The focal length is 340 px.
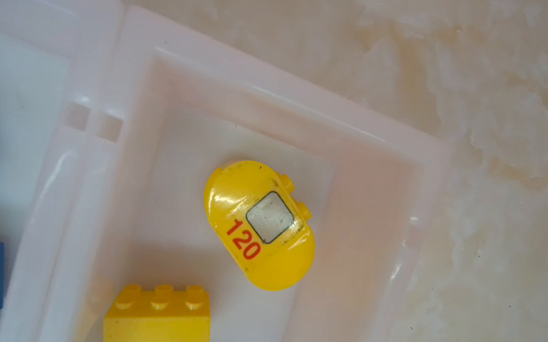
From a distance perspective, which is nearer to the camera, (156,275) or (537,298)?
(156,275)

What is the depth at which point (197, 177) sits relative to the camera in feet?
0.60

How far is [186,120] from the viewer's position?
0.596 feet

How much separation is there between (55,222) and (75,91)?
0.04 m

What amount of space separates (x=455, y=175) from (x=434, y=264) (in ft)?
0.18

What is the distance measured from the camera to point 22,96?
16.7cm

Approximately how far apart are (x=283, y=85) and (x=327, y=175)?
0.307ft

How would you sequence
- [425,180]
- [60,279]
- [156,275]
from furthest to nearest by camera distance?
[156,275]
[425,180]
[60,279]

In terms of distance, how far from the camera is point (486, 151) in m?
0.23

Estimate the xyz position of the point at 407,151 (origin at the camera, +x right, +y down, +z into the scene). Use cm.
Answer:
(4.8, -0.6, 12.7)

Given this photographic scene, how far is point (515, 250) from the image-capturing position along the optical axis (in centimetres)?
23.2

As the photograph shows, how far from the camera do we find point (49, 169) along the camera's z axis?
0.10 metres

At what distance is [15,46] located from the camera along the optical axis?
0.542 ft

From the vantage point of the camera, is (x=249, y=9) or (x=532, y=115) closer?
(x=249, y=9)

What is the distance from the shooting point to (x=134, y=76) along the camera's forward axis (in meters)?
0.10

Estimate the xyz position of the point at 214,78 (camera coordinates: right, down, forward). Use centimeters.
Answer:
(-1.9, -2.7, 11.2)

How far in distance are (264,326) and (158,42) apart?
0.15 m

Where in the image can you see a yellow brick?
(156,327)
